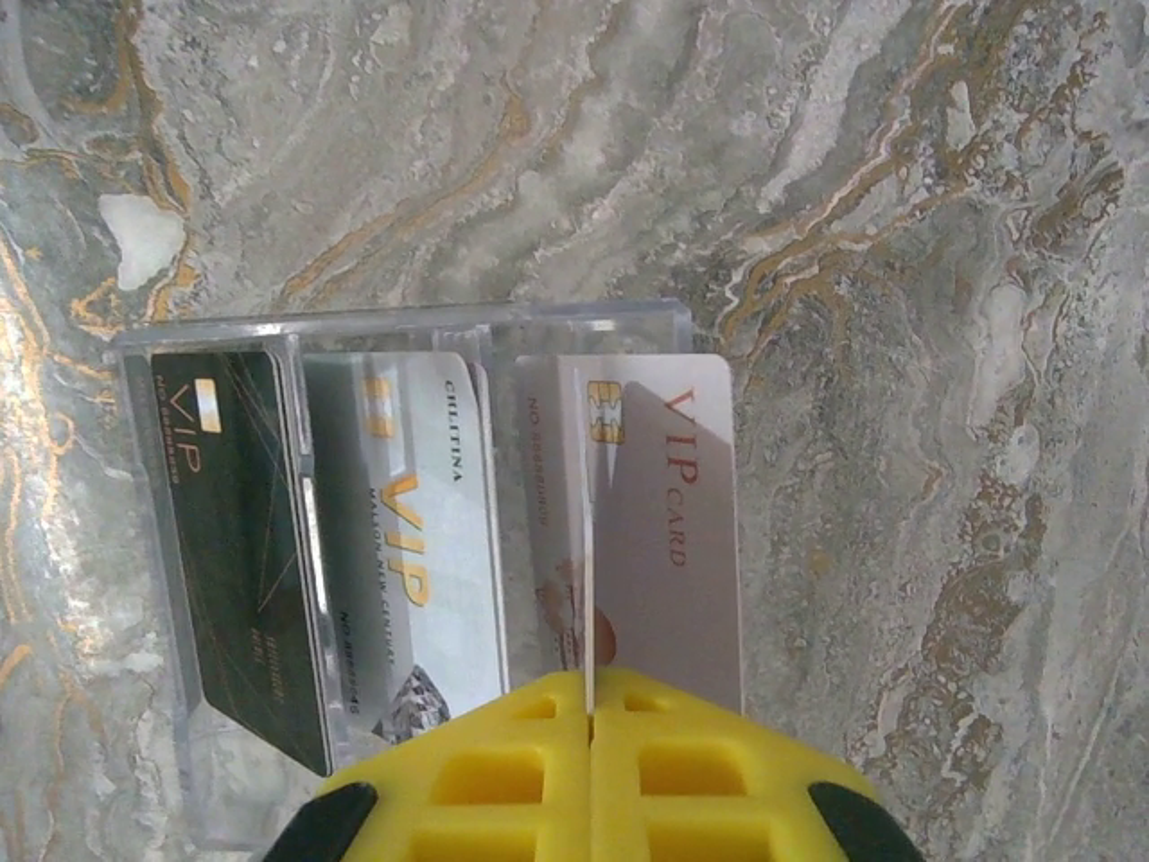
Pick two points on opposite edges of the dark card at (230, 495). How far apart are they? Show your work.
Real size ≈ 8.4 cm
Endpoints: (212, 355), (263, 737)
Apparent size = √((263 − 212)² + (737 − 355)²) = 385 px
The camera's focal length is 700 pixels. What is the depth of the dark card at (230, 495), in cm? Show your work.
Distance from the camera = focal length × real size / apparent size = 700 × 8.4 / 385 = 15.3 cm
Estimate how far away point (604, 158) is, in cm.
17.1
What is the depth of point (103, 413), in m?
0.166
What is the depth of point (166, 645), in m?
0.177
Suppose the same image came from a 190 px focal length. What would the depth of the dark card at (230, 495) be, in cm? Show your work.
Distance from the camera = focal length × real size / apparent size = 190 × 8.4 / 385 = 4.1 cm
